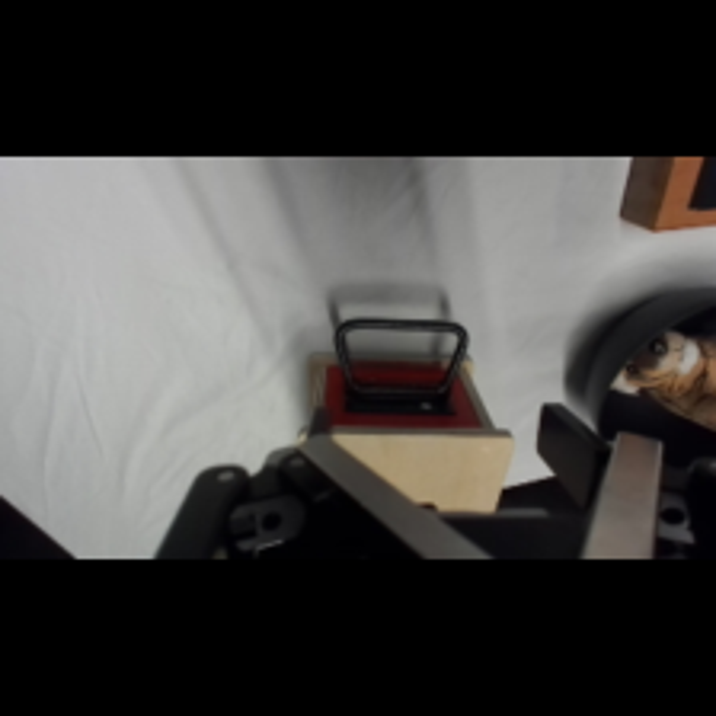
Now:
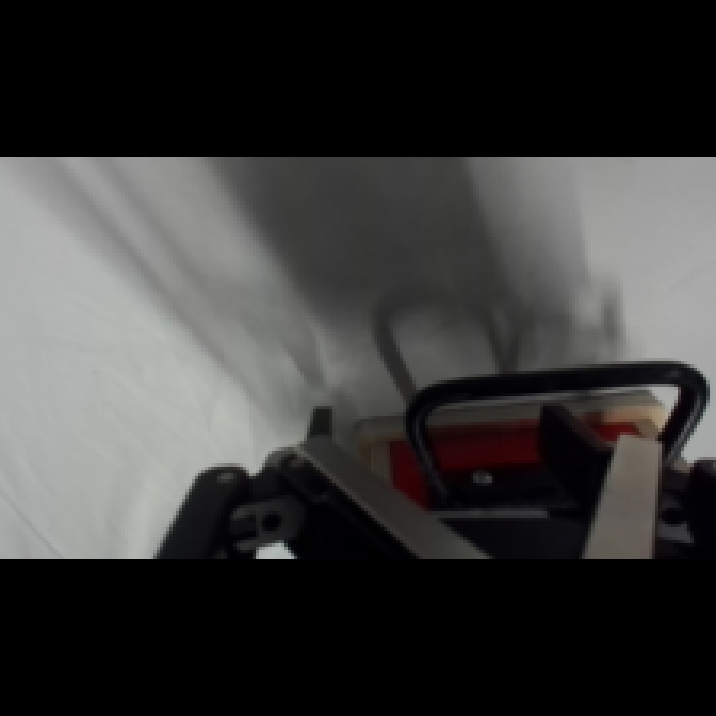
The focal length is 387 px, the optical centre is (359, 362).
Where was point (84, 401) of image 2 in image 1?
[156, 318]
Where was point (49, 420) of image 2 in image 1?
[130, 327]
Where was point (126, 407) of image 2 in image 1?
[179, 325]
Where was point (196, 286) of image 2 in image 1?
[239, 262]
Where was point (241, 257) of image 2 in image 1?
[265, 251]
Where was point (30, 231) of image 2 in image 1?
[164, 222]
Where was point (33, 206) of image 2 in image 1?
[170, 211]
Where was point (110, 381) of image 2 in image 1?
[175, 308]
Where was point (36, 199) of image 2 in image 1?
[173, 208]
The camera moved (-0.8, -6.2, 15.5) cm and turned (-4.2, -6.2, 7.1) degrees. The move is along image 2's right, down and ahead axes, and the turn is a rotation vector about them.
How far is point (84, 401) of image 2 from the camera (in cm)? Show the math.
In image 1: (156, 318)
Lens distortion: small
With the camera's turn undone = (156, 318) rotated by (4.2, 6.2, -7.1) degrees = (200, 314)
Disparity in x = 200 - 84 = 116 px
Pixels from centre = 200 - 359 = -159 px
Depth = (focal length · move right - pixels from centre · move ahead) / disparity = (387 · (-0.8) - (-159) · 15.5) / 116 = (-309.6 - (-2464.5)) / 116 = 2154.9 / 116 = 18.6 cm
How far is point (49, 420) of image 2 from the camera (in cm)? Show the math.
In image 1: (130, 327)
Lens distortion: small
With the camera's turn undone = (130, 327) rotated by (4.2, 6.2, -7.1) degrees = (178, 326)
Disparity in x = 178 - 49 = 129 px
Pixels from centre = 178 - 359 = -181 px
Depth = (focal length · move right - pixels from centre · move ahead) / disparity = (387 · (-0.8) - (-181) · 15.5) / 129 = (-309.6 - (-2805.5)) / 129 = 2495.9 / 129 = 19.3 cm
